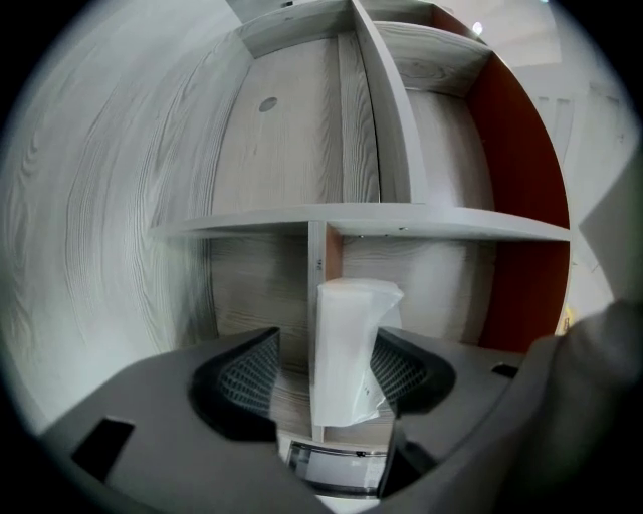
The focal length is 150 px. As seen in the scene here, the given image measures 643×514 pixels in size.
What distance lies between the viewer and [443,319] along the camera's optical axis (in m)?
0.196

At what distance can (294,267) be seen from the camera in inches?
9.42

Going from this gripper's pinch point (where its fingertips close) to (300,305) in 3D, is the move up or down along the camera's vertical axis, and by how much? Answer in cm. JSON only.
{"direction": "down", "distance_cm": 2.9}

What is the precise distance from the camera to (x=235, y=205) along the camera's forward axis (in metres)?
0.258

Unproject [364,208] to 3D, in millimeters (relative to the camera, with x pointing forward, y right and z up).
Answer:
(87, 24, 29)

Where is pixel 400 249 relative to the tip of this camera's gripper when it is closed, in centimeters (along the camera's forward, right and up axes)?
(9.6, 10.2, 6.3)

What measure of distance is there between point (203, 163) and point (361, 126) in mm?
344

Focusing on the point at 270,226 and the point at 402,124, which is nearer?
the point at 402,124

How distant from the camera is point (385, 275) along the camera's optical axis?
213 millimetres

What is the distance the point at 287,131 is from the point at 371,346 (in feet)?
1.125

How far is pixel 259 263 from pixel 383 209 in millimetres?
227

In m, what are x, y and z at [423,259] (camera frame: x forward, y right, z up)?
(0.200, 0.145, -0.005)

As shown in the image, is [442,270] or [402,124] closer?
[402,124]

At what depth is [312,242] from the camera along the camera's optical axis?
9.5 cm

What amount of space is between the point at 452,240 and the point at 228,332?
0.456 meters

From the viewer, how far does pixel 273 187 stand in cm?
24.0

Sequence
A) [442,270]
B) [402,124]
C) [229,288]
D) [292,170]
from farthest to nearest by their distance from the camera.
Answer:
1. [229,288]
2. [292,170]
3. [442,270]
4. [402,124]

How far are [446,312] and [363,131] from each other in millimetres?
323

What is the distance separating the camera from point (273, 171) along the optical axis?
0.239 meters

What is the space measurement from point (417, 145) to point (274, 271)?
244 millimetres

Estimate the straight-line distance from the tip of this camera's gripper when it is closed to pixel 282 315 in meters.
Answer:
0.169

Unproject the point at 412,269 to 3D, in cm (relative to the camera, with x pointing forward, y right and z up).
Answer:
(20.4, 12.9, -2.0)

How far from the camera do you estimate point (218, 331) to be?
286mm

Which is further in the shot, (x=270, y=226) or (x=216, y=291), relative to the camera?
(x=216, y=291)

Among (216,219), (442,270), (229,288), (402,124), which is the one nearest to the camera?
(402,124)

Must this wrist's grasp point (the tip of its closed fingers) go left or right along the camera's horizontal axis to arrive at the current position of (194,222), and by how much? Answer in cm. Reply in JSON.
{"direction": "left", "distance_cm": 13.6}

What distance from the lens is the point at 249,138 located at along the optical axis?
24.8 cm
